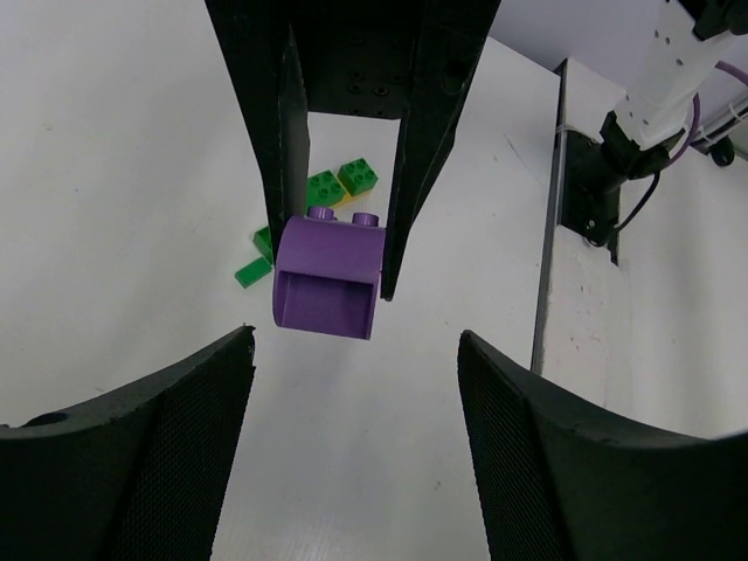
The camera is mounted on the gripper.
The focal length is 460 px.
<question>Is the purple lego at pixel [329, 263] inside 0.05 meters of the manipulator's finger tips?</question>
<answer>yep</answer>
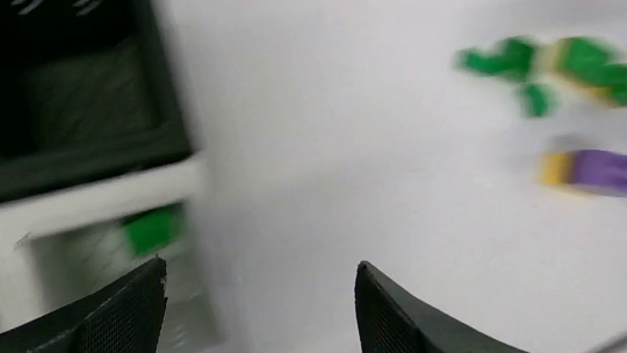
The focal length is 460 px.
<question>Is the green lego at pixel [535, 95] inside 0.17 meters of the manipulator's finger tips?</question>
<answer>nope</answer>
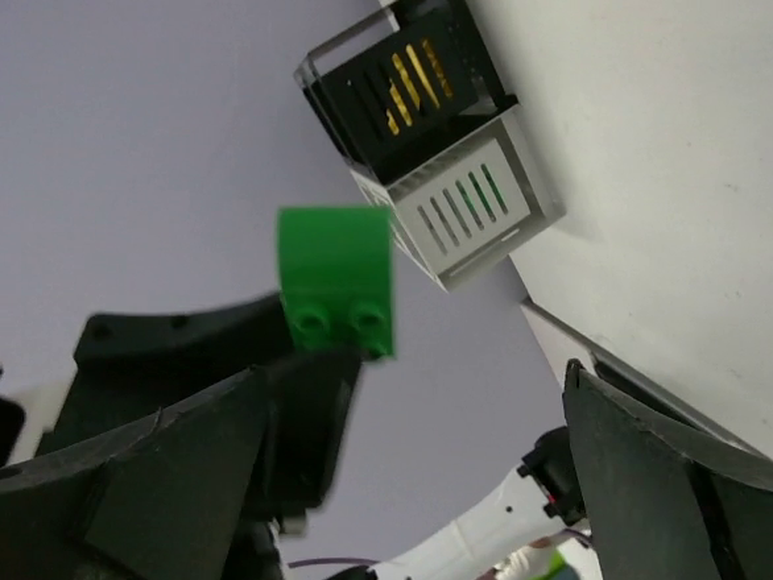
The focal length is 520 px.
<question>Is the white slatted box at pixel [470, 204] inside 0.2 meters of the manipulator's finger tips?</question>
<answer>nope</answer>
